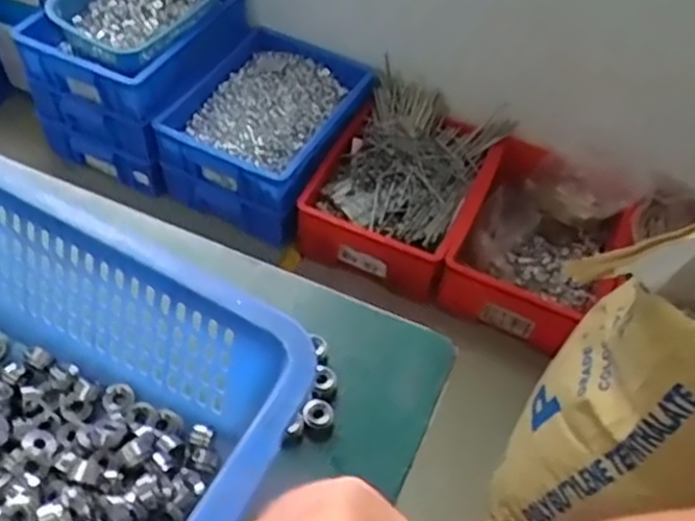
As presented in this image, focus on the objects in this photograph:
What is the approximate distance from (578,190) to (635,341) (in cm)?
71.7

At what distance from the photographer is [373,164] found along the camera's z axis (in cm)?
162.8

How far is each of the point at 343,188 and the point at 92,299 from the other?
1.169 metres

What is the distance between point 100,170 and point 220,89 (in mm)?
341

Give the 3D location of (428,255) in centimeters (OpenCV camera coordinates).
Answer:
(15.5, -0.9, 141.9)

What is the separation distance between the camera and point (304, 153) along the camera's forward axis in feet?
5.232

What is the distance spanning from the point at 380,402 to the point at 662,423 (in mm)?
499

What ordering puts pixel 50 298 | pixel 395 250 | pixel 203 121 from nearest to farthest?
1. pixel 50 298
2. pixel 395 250
3. pixel 203 121

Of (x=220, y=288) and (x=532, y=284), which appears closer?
(x=220, y=288)

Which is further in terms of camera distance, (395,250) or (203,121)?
(203,121)

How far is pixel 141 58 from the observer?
150.6 cm

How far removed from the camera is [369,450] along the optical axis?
0.484 metres

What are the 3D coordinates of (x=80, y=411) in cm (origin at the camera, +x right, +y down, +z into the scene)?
(-17.1, 9.6, 47.5)

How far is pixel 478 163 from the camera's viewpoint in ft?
5.302

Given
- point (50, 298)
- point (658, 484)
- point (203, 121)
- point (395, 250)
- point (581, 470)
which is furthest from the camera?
point (203, 121)

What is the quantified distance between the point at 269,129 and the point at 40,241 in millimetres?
1210

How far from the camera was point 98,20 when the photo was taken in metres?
1.656

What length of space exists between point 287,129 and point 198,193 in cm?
24.3

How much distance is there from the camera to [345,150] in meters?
1.682

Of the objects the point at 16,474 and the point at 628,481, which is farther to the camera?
the point at 628,481

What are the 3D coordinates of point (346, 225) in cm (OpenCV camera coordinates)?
(-0.2, -6.9, 146.7)

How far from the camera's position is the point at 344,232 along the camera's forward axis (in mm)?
1484

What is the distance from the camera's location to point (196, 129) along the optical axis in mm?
1621
